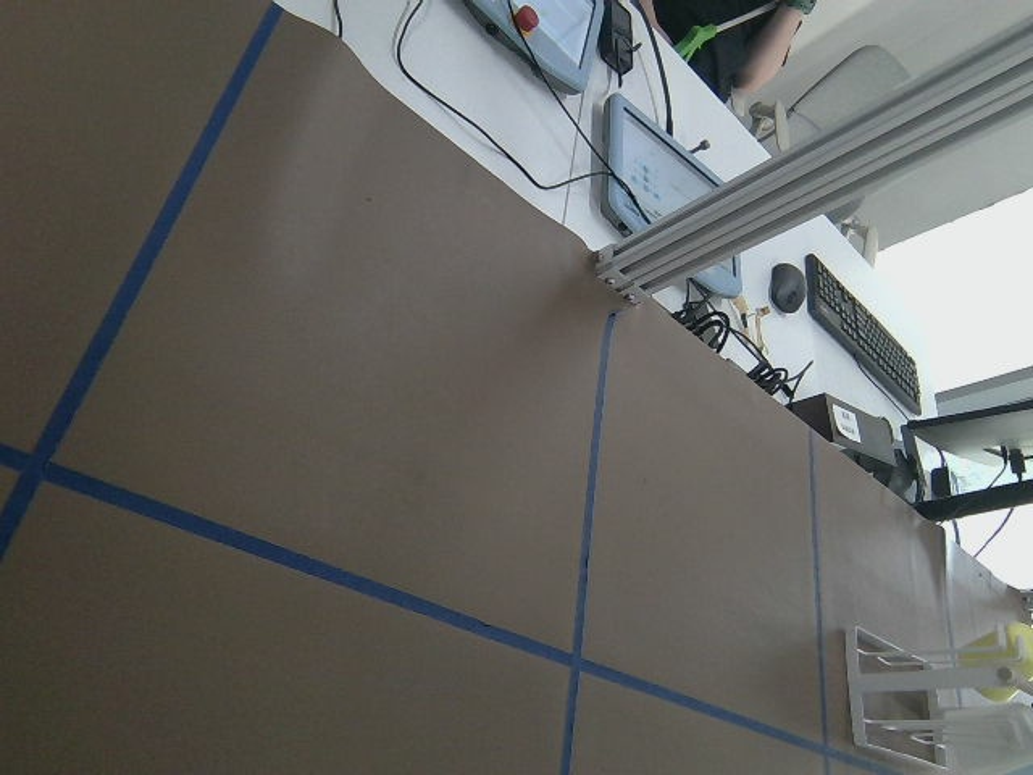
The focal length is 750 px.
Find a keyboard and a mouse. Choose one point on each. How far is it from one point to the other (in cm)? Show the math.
Keyboard: at (833, 305), depth: about 141.6 cm
Mouse: at (786, 291), depth: about 127.7 cm
Difference across the image: about 13.8 cm
Depth difference = 141.6 - 127.7 = 13.9 cm
Total distance = sqrt(difference across the image^2 + depth difference^2) = sqrt(13.8^2 + 13.9^2) = 19.6 cm
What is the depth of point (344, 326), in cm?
53.5
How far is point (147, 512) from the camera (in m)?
0.410
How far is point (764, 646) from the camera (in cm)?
77.8
